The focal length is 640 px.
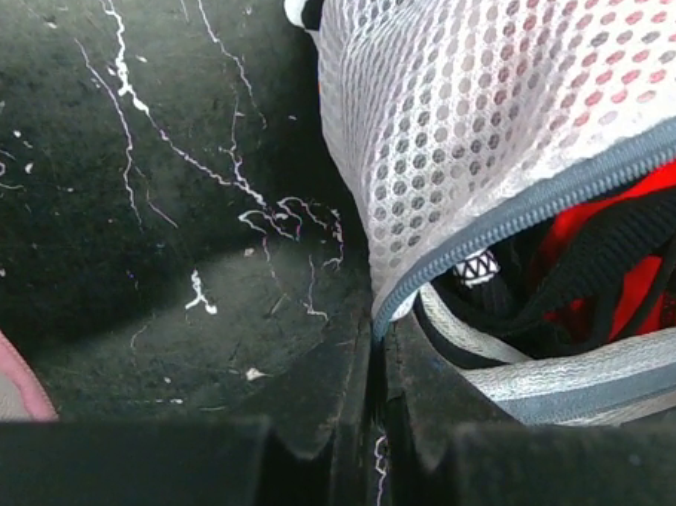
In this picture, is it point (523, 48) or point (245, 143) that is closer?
point (523, 48)

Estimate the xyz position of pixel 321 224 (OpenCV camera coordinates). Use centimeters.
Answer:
(-0.5, -0.9, 21.4)

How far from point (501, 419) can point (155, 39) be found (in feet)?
0.474

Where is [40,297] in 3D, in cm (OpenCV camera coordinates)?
(-8.2, 1.2, 18.5)

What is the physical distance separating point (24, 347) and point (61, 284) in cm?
2.1

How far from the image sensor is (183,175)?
0.191 m

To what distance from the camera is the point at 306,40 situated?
19.3cm

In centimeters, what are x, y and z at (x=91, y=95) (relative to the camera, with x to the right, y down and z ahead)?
(-6.5, -4.2, 17.5)

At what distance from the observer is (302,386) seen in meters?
0.091

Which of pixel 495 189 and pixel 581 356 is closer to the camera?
pixel 495 189

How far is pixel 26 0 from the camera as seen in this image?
0.162 metres

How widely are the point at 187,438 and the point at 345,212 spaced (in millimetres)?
183

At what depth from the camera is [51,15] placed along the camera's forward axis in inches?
6.52

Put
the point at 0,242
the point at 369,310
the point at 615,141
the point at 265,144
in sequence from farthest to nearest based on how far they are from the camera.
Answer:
the point at 265,144 → the point at 0,242 → the point at 369,310 → the point at 615,141

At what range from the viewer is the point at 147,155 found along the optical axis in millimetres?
185

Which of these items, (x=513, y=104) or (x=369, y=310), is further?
(x=369, y=310)

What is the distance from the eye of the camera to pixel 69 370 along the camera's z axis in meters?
0.195

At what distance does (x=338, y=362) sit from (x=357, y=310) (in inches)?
1.22

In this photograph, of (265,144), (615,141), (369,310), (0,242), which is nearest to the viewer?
(615,141)

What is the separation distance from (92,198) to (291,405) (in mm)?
122

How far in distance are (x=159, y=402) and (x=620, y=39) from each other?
0.171 meters

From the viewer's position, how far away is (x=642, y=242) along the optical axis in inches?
6.19

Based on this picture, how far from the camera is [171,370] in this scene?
208 mm
